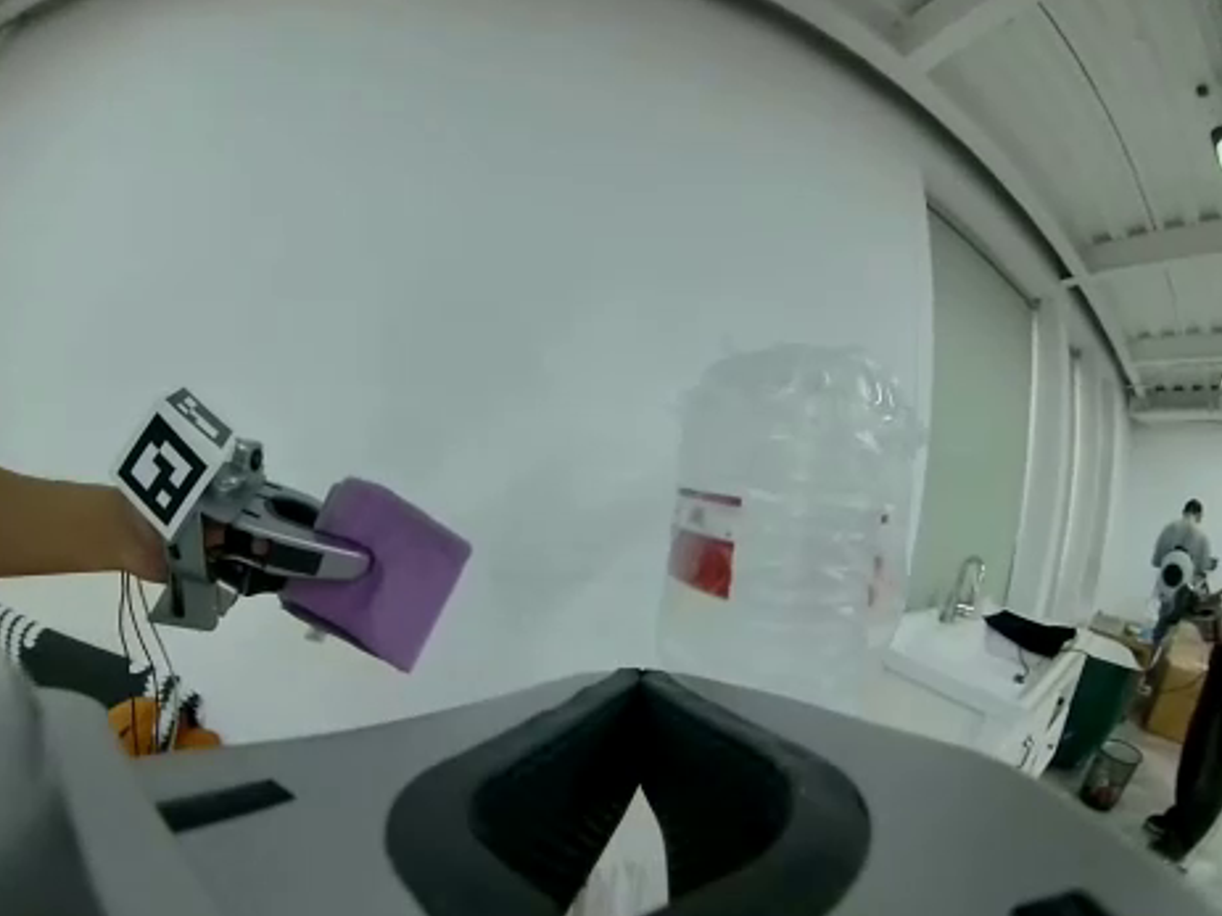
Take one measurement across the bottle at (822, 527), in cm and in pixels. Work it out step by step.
True span ≈ 23.6 cm
Edges: (673, 510), (907, 537)
Apparent span = √((907 - 673)² + (537 - 510)²) = 236 px
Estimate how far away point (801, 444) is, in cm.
35.2
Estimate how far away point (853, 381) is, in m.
0.353
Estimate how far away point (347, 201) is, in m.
0.554
